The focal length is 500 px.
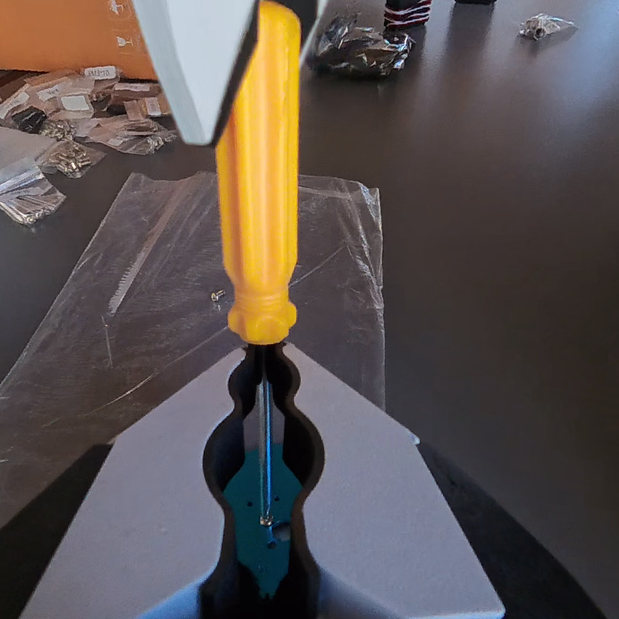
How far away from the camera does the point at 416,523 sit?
0.076 metres

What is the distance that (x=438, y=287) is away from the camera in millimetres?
274

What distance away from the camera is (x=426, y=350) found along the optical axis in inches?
9.43

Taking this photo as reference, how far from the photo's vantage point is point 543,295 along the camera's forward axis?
0.883 feet

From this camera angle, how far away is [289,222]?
0.116 metres

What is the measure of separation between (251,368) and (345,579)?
0.063 m

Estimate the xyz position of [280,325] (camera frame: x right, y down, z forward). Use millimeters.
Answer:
(-8, 5, 124)

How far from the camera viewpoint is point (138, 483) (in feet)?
0.263

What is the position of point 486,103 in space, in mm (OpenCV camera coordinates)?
(135, -153, 442)

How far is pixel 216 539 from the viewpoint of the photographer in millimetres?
70

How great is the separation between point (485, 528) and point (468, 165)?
12.92 inches

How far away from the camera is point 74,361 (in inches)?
9.17

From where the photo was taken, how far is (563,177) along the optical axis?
13.99 inches

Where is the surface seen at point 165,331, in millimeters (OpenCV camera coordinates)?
(-73, 14, 249)
